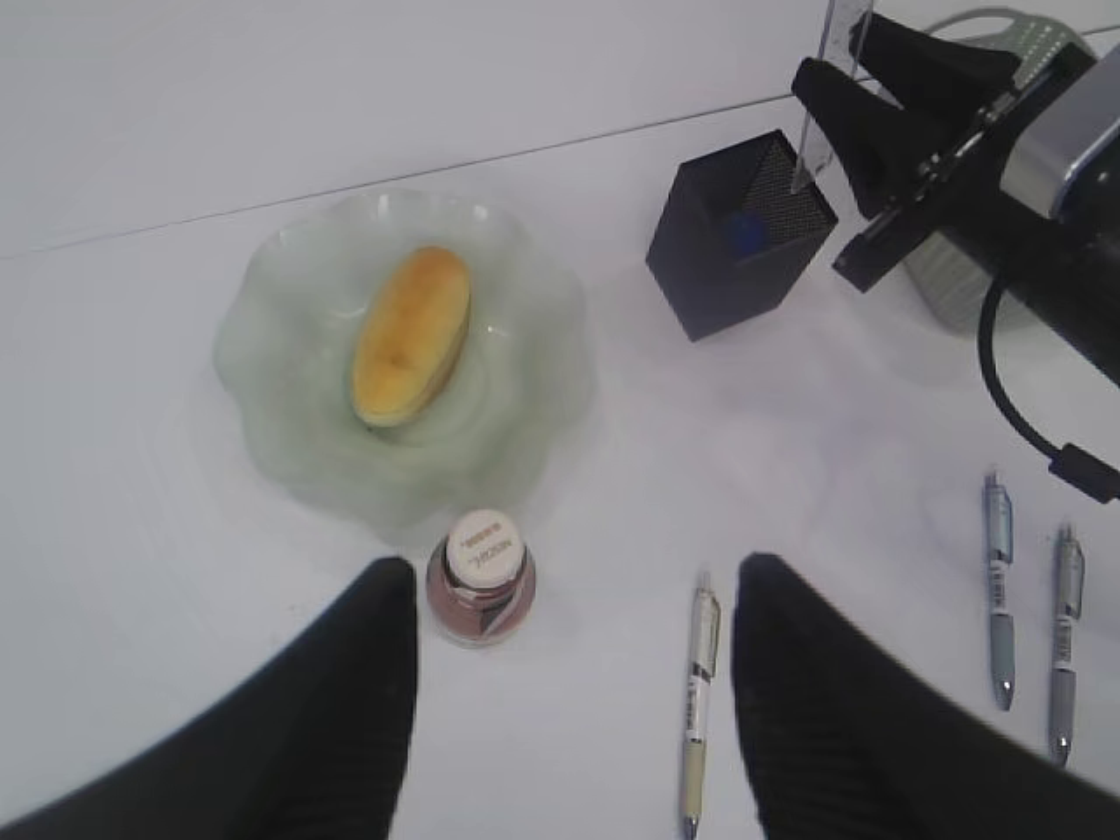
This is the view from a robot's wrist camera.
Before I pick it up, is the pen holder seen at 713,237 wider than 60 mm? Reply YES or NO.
YES
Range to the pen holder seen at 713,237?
49.3 cm
